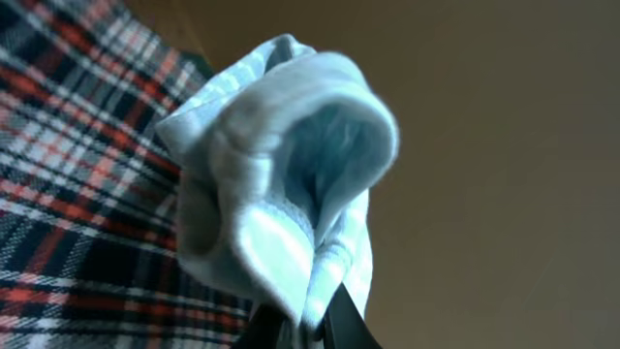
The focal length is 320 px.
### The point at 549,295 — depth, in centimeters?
Approximately 31.4 centimeters.

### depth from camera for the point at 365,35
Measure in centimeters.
It's 28.5 centimeters away.

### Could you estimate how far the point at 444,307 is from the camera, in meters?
Somewhere near 0.368 meters.

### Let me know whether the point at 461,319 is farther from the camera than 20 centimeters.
Yep

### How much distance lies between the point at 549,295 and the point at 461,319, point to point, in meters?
Close to 0.096 meters.

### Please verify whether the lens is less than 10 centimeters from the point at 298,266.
Yep

